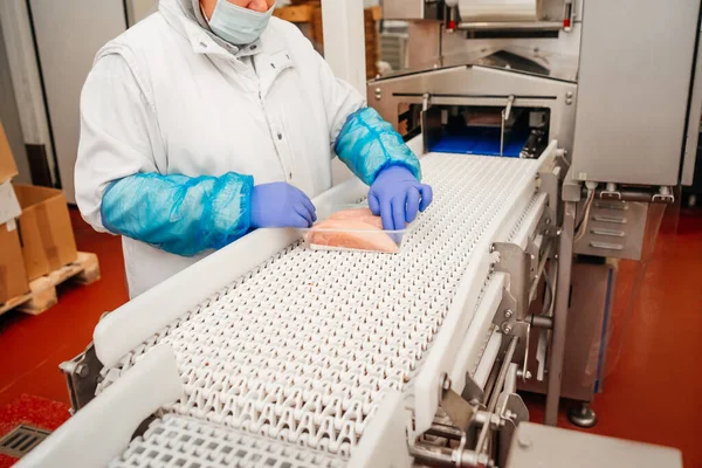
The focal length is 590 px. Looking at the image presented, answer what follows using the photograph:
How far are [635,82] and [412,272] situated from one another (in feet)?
2.89

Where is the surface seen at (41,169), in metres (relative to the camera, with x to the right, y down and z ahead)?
(-2.35, -0.49, 4.48)

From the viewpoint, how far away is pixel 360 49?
6.69ft

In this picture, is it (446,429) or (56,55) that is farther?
(56,55)

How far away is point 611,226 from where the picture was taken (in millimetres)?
1934

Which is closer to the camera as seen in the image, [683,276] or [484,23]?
[484,23]

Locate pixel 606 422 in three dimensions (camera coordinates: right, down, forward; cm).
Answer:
(97, 72, 224)

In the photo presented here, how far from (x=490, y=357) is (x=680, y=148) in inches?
34.3

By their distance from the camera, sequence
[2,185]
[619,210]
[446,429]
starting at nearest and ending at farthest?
[446,429] < [619,210] < [2,185]

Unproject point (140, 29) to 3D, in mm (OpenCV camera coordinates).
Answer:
(-472, -459, 1327)

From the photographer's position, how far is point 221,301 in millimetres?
970

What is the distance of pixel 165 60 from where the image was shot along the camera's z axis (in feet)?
4.29

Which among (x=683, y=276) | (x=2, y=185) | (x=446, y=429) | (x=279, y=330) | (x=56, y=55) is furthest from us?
(x=56, y=55)

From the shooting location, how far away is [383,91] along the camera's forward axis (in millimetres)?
2283

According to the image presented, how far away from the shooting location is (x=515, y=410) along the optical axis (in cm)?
89

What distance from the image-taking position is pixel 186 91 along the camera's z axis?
132 cm

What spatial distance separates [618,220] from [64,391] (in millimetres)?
2264

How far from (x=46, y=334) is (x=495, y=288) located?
2.66 metres

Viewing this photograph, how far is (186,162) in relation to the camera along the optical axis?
1360mm

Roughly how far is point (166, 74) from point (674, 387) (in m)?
2.25

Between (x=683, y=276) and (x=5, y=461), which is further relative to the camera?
(x=683, y=276)

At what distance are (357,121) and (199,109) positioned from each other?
0.46m

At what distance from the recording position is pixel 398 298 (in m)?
0.93
